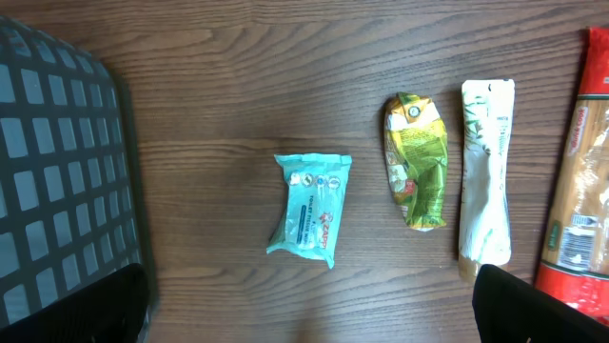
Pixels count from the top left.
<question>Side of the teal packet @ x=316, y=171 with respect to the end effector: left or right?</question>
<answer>Right.</answer>
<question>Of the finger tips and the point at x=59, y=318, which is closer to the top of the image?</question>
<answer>The finger tips.</answer>
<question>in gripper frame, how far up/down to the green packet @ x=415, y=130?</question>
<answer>Down: 2.1 centimeters.</answer>
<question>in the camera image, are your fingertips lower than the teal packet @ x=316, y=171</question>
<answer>Yes.</answer>
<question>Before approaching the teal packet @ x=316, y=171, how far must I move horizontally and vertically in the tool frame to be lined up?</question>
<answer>Right: 1.2 centimeters, down: 7.7 centimeters.</answer>
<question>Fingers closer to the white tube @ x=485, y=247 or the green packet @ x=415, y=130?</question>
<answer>The green packet.</answer>
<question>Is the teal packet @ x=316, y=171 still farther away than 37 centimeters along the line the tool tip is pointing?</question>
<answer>No.</answer>
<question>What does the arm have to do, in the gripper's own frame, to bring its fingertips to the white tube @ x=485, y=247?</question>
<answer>Right: 18.3 centimeters, down: 13.2 centimeters, forward: 17.6 centimeters.</answer>
